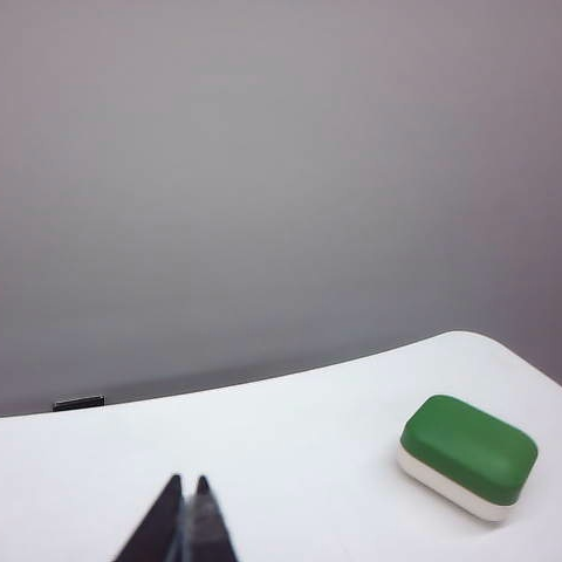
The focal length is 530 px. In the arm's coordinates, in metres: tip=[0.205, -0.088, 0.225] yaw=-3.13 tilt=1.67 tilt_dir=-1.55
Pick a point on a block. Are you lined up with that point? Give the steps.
Block: at (468, 454)
Spot straight below the gripper: below the image
Offset right in the image: about 0.211 m
Offset up in the image: about 0.284 m
Image right, in the arm's axes = (cos(yaw), sin(yaw)) = (cos(-3.13), sin(-3.13)) = (-1.000, -0.012)
Image up, in the arm's axes = (-sin(yaw), cos(yaw)) = (0.012, -1.000)
Move = offset right * image right + offset up * image up = 0.211 * (-1.000, -0.012) + 0.284 * (0.012, -1.000) = (-0.208, -0.287) m
Goal = tip + move = (0.205, -0.088) + (-0.208, -0.287) = (-0.003, -0.375) m
Distance to move = sqrt((-0.208)^2 + (-0.287)^2) = 0.354 m
Lined up (within 0.02 m)? 0.354 >= 0.02, so no
